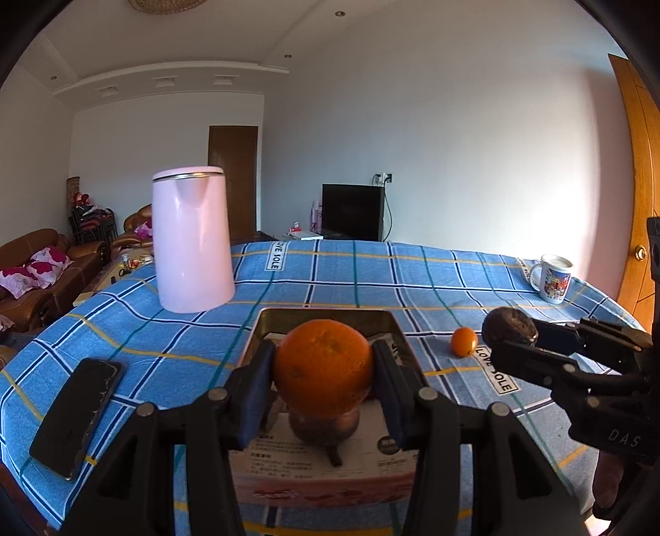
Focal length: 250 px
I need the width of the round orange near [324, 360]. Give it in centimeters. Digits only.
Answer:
4.3
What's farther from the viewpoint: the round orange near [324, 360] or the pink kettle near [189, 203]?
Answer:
pink kettle
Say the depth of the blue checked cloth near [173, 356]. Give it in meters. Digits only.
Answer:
0.240
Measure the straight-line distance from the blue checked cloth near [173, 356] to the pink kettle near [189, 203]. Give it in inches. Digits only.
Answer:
7.9
